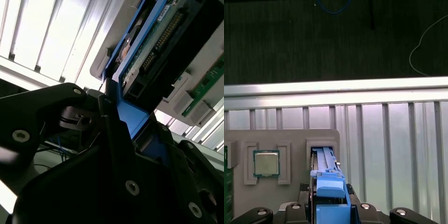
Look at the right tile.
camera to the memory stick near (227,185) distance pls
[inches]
approx. 10.4 inches
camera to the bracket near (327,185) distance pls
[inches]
approx. 5.0 inches
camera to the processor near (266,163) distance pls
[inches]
approx. 10.5 inches
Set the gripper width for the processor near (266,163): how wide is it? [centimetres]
approx. 3.6 centimetres
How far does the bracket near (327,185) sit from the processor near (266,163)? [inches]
approx. 6.4 inches
